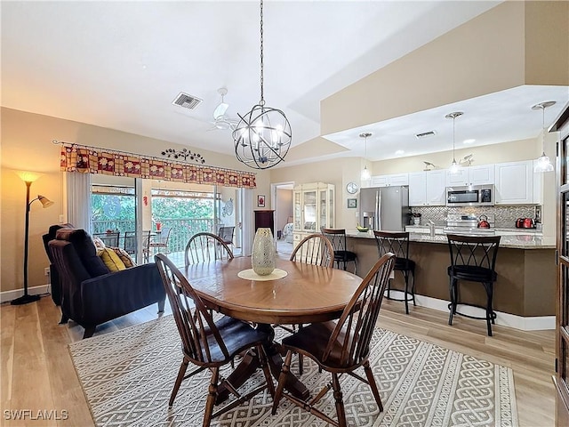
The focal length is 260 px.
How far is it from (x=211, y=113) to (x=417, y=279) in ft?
12.7

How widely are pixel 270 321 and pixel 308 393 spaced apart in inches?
30.6

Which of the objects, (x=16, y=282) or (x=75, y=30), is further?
(x=16, y=282)

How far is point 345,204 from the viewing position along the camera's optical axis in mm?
5789

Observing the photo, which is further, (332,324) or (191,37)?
(191,37)

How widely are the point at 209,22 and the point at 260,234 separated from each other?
220cm

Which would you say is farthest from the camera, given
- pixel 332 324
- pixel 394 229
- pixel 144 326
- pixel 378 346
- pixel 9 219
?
pixel 394 229

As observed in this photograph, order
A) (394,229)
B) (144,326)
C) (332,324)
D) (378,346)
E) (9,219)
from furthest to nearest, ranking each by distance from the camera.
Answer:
(394,229), (9,219), (144,326), (378,346), (332,324)

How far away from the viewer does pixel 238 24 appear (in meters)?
2.59

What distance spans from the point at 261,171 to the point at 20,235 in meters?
4.64

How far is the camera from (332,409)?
162cm

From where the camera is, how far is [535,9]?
2.37 meters

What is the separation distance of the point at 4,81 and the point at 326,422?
4.72m

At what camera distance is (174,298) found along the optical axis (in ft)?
4.58

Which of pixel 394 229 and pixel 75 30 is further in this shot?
pixel 394 229

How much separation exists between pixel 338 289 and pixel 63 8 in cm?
326

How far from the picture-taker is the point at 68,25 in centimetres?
245

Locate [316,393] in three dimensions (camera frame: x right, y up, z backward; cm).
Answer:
(21, -121, -176)

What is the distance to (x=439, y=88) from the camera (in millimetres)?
2910

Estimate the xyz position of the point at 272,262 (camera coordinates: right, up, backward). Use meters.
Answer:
(-0.09, -0.35, -1.88)

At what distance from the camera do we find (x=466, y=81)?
2.72m

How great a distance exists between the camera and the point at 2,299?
11.5ft

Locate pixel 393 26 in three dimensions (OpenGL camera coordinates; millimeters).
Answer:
(1113, 1913, -2688)
